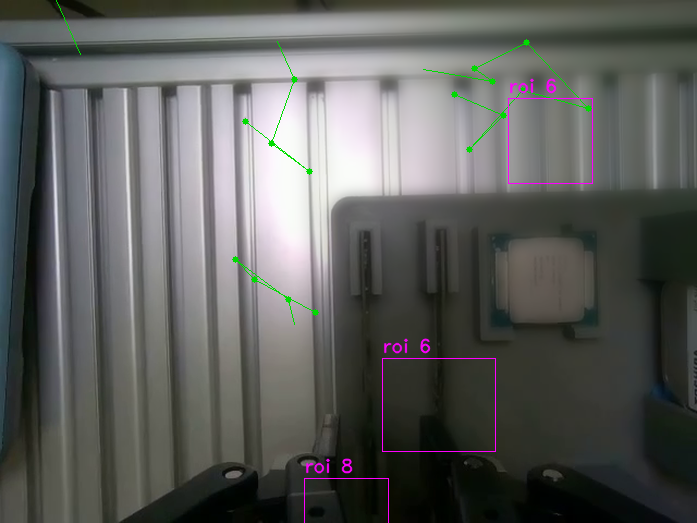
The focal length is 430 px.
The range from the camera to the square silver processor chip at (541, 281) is twenty-one centimetres.
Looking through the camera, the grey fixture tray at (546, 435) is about twenty-two centimetres away.
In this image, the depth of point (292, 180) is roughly twenty-three centimetres.
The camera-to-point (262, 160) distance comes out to twenty-three centimetres.
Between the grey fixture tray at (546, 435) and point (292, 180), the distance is nineteen centimetres.
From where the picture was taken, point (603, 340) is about twenty-two centimetres away.
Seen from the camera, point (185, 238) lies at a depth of twenty-three centimetres.
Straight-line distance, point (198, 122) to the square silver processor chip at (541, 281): twenty centimetres.
